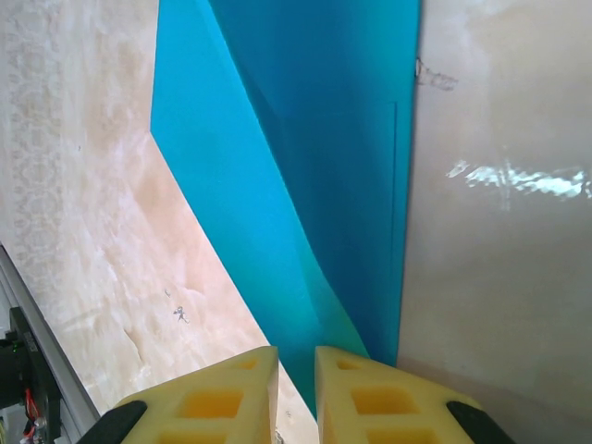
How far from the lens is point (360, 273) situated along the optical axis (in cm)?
8.4

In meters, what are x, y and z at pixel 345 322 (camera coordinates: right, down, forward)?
(0.012, 0.023, 0.087)

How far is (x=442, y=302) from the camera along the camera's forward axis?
0.07 meters

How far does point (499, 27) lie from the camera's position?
0.202 ft

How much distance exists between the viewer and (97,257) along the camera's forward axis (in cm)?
22.3

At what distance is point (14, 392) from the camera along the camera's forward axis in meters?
0.36

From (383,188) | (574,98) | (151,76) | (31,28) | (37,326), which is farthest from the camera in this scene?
(37,326)

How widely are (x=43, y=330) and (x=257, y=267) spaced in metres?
0.37

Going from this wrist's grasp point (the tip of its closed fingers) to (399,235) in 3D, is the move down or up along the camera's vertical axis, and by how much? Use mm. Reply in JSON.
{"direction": "up", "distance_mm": 33}

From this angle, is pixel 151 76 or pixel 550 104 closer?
pixel 550 104

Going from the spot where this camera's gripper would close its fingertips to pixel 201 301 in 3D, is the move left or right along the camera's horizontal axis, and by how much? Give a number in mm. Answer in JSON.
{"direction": "left", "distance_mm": 37}

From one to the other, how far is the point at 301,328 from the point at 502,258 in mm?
54

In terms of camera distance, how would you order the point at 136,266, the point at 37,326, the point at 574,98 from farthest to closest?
the point at 37,326 > the point at 136,266 > the point at 574,98

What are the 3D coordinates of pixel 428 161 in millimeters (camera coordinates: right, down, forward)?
(26, -13, 72)

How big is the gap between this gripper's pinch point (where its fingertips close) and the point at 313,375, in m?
0.007

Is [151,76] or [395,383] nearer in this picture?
[395,383]

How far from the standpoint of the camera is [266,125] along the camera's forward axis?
97 mm

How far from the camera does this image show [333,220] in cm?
8.7

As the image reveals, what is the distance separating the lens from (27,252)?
1.279 feet

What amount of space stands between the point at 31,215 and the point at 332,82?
389 millimetres

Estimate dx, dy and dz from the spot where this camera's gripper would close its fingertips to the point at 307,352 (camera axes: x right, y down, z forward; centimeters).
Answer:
(0.2, -0.2, 0.3)

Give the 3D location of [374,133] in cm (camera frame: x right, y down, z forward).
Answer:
(1.7, -2.0, 7.8)

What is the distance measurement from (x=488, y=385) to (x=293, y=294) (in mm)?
50

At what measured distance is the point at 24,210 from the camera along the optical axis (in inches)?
15.15

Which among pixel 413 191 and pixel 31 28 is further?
pixel 31 28
